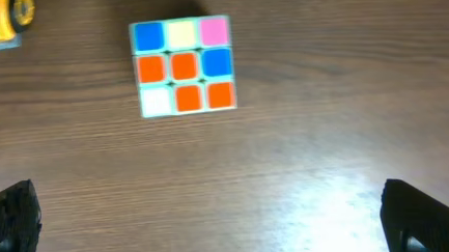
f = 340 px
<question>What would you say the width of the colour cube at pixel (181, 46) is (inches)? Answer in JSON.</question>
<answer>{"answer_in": 2.2}</answer>
